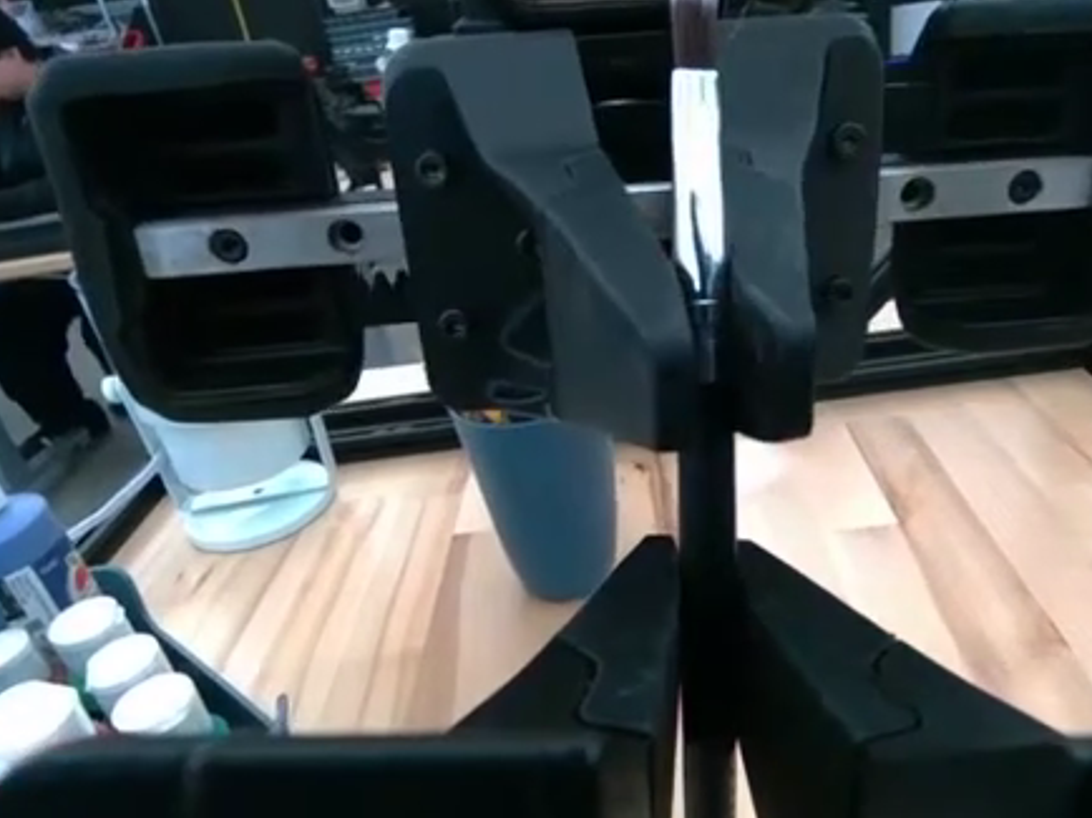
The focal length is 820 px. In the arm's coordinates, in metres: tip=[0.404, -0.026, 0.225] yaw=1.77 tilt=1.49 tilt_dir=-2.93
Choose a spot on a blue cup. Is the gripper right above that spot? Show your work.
Blue cup: at (539, 459)
Going straight down, the gripper lands at: (703, 581)
Error right in the picture ~ -0.069 m
Error up in the picture ~ 0.270 m
Picture right, in the arm's axes = (cos(yaw), sin(yaw)) = (cos(1.77), sin(1.77)) = (-0.198, 0.980)
Picture up, in the arm's axes = (-sin(yaw), cos(yaw)) = (-0.980, -0.198)
Move = error right * picture right + error up * picture up = -0.069 * (-0.198, 0.980) + 0.270 * (-0.980, -0.198) = (-0.251, -0.121) m
Target = tip + move = (0.404, -0.026) + (-0.251, -0.121) = (0.153, -0.147) m
Distance to move = sqrt((-0.251)**2 + (-0.121)**2) = 0.279 m
Lined up (within 0.02 m)? 0.279 >= 0.02, so no
